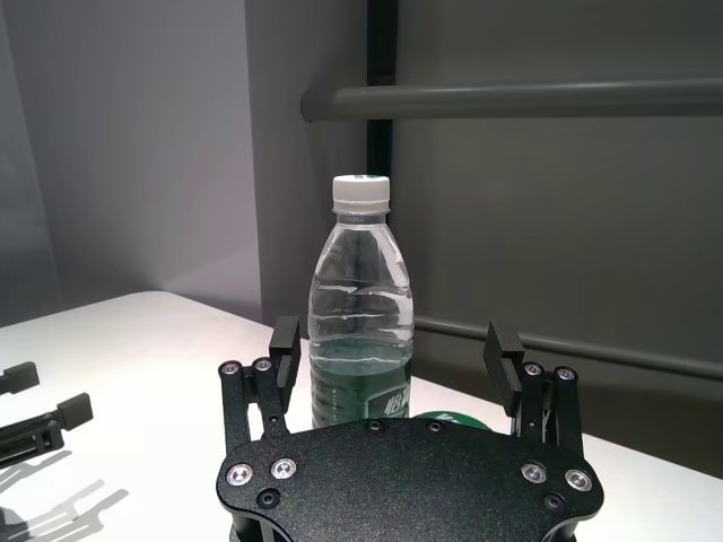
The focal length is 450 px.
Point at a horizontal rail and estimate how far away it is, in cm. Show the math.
Pixel: (508, 101)
Opposite edges: (512, 86), (512, 117)
Size in pixels = 117 - 86 = 31 px
Physical size ~ 4.0 cm
Distance = focal length * physical size / size in pixels = 450 * 4.0 / 31 = 58.1 cm
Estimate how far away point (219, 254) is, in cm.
67.9
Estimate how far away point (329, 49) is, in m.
0.764
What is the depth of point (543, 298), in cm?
85.2
